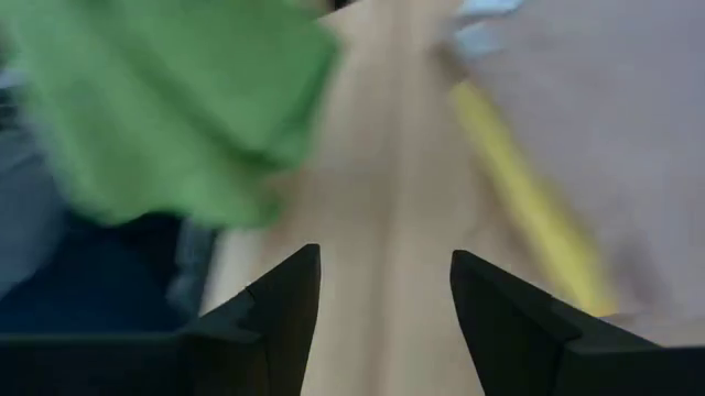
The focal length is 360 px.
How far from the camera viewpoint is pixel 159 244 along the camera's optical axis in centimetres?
78.9

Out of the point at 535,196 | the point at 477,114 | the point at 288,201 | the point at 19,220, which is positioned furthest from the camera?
the point at 19,220

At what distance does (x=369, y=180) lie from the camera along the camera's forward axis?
249 mm

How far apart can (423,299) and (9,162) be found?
77.8 cm

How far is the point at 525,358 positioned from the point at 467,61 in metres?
0.23

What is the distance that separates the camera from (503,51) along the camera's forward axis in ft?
0.80

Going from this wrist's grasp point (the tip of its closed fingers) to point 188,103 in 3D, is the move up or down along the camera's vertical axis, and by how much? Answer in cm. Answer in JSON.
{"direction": "up", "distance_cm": 6.2}

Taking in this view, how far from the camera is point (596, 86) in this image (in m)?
0.21

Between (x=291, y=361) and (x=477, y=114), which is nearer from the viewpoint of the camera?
(x=291, y=361)

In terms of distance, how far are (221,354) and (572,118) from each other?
0.23 meters

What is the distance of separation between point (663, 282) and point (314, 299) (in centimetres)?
17.7

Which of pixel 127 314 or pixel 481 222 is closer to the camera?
pixel 481 222

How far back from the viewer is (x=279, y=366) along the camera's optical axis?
65mm

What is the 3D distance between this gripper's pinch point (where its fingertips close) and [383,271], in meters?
0.12

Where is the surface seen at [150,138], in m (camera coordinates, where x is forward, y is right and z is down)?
(0.167, -0.096, -0.029)

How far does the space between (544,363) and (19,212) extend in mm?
848

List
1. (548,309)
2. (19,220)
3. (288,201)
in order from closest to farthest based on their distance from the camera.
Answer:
(548,309) < (288,201) < (19,220)

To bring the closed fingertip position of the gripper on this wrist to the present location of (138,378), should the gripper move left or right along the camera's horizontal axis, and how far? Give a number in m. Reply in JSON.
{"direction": "left", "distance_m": 0.032}

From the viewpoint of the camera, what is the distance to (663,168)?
0.19 m

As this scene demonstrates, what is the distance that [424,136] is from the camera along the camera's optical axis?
0.24 m

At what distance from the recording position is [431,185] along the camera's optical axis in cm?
23.1

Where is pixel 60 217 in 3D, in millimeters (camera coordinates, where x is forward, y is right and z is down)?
(695, -577, 35)

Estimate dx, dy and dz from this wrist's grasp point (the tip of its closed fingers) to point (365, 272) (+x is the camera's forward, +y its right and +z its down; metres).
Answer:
(0.118, -0.003, 0.028)

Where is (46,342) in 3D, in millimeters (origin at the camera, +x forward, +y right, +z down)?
(34, -30, 14)

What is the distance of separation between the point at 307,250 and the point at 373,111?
18.8 cm

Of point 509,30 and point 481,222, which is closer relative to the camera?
point 481,222

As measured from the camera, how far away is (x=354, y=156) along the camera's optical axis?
0.854 feet
